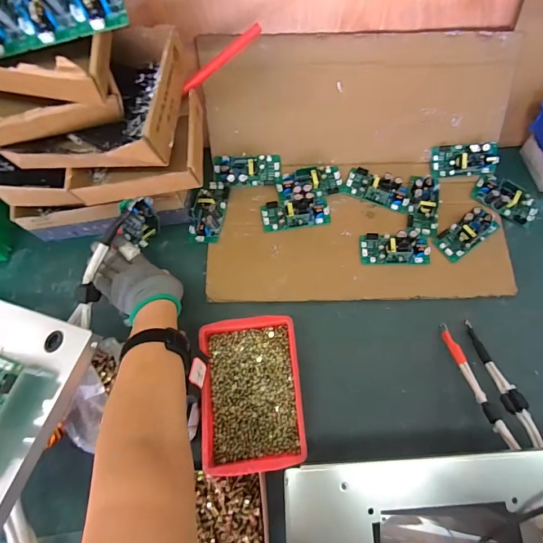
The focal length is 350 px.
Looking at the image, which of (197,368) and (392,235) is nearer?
(197,368)

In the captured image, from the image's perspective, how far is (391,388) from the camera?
0.530m

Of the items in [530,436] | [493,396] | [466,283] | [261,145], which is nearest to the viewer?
[530,436]

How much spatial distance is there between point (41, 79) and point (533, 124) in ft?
2.424

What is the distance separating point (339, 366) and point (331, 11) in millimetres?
554

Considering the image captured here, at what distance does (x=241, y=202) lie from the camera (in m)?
0.649

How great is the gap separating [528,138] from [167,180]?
0.638m

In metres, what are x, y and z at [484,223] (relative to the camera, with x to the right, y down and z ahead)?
(0.370, -0.081, 0.575)

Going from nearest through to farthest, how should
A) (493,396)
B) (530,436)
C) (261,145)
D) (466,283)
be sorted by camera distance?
(530,436)
(493,396)
(466,283)
(261,145)

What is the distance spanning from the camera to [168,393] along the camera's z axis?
346 mm

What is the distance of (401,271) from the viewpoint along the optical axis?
1.871 feet

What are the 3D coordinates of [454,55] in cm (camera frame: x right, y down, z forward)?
(29.9, -34.5, 56.4)

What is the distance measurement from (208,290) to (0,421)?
0.973ft

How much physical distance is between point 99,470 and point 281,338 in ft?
0.914

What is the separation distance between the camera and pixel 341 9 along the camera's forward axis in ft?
1.844

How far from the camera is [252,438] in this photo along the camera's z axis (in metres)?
0.466

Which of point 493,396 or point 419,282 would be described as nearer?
point 493,396

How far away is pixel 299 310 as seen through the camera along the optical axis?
582mm

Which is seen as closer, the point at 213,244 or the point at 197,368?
the point at 197,368

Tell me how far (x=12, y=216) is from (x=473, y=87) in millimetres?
775

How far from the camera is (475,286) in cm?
55.5

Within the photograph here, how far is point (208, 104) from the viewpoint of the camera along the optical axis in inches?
25.02

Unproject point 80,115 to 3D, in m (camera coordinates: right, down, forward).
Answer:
(-0.228, -0.187, 0.473)
